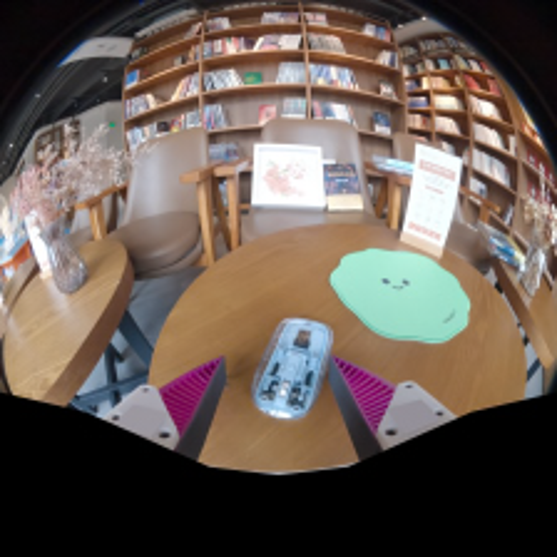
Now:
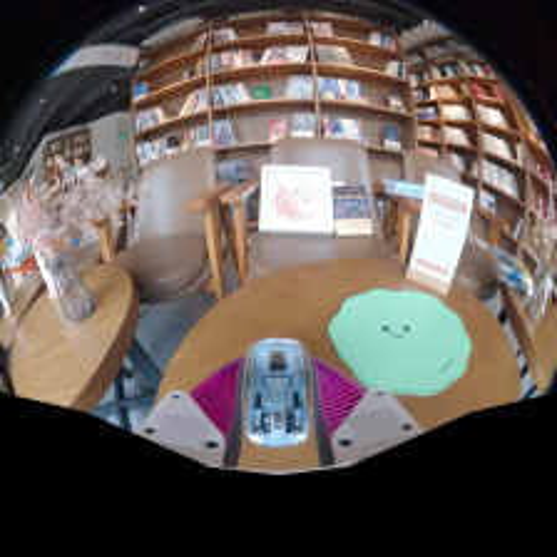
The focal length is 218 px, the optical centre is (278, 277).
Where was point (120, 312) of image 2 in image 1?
[115, 277]
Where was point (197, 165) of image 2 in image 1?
[190, 143]
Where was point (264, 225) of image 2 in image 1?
[257, 200]
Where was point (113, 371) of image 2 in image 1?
[105, 338]
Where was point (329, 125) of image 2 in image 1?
[319, 110]
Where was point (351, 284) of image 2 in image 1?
[348, 244]
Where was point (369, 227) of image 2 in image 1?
[359, 202]
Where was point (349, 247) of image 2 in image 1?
[341, 220]
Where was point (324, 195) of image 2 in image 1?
[315, 172]
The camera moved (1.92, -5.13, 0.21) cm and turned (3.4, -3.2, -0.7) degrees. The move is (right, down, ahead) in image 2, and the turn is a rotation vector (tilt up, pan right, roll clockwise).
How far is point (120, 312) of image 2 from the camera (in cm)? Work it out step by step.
In image 1: (115, 277)
Lens distortion: too large to triangulate
Depth ≈ 34.0 cm
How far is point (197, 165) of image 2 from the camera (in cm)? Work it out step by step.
In image 1: (190, 143)
Lens distortion: too large to triangulate
Depth ≈ 88.2 cm
